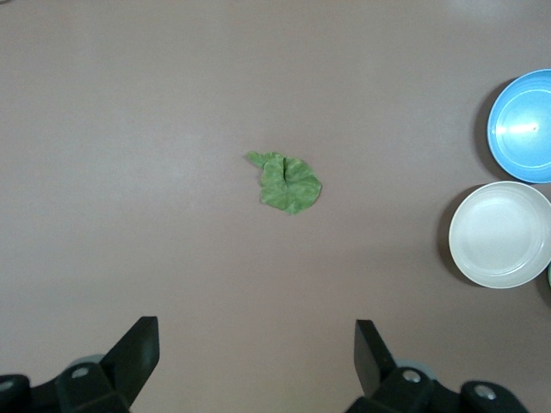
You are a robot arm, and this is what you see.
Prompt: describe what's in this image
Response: A green leaf lies on a plain greyish-beige surface, with a blue dish and a white dish at the right edge and black gripper parts along the bottom.

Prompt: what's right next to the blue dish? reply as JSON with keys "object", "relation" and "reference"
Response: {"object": "white dish", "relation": "next to", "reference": "blue dish"}

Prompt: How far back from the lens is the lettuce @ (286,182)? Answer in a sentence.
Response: Relative to the camera, the lettuce @ (286,182) sits at a depth of 624 millimeters.

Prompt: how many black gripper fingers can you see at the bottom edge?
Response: There are two black gripper fingers.

